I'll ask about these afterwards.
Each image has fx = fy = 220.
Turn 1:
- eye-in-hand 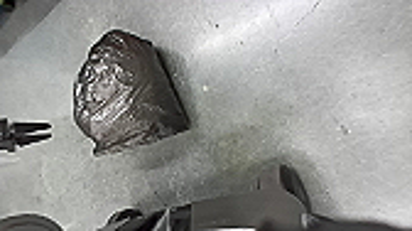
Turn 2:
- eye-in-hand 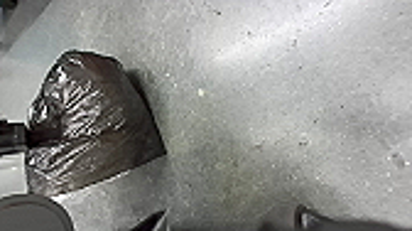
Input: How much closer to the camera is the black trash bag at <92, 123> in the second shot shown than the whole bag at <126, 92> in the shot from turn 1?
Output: 0.110 metres
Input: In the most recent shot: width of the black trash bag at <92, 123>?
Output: 0.244 metres
